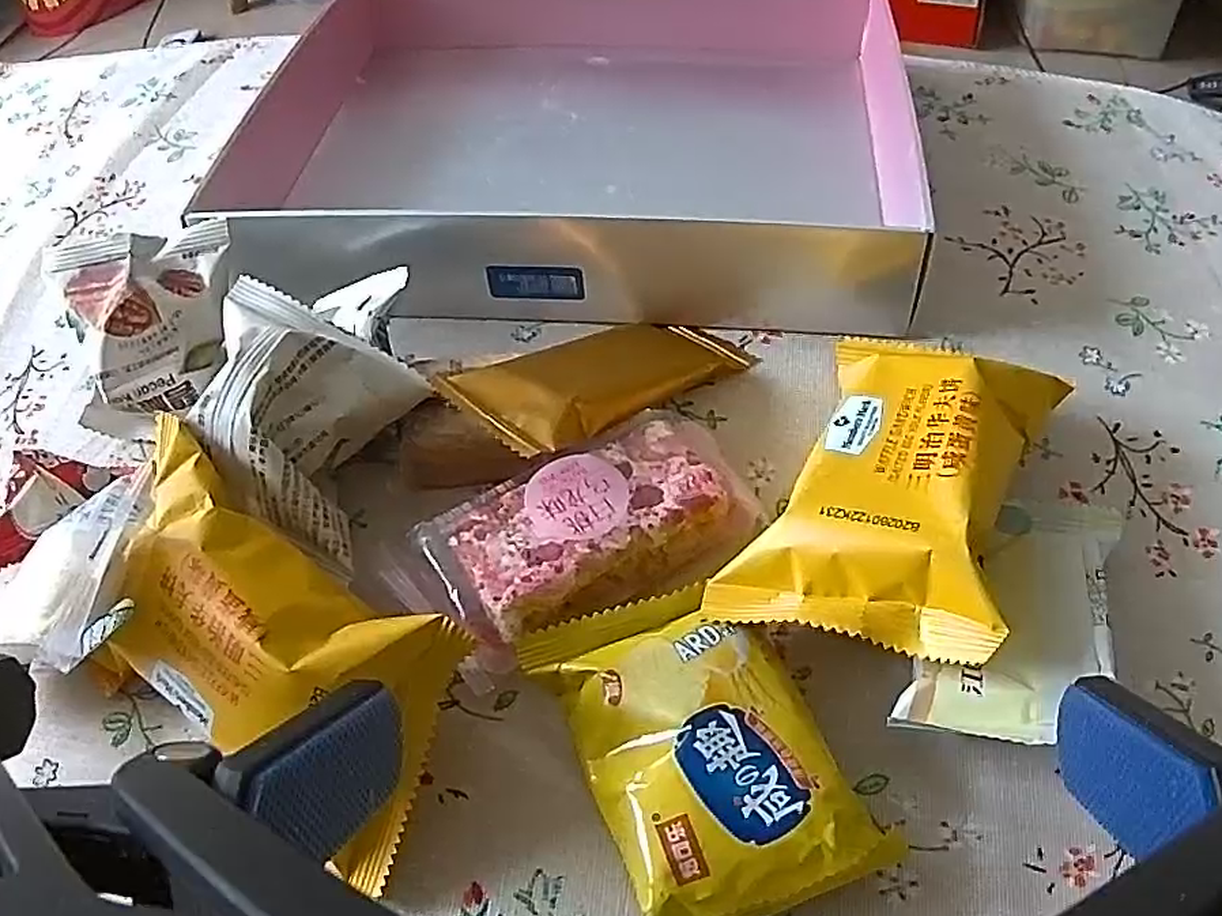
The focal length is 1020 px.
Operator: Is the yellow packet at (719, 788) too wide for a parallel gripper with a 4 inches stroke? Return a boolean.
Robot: False
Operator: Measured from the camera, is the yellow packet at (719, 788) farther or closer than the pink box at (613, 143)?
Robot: Closer.
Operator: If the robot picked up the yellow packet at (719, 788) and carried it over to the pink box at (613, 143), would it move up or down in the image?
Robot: Up.
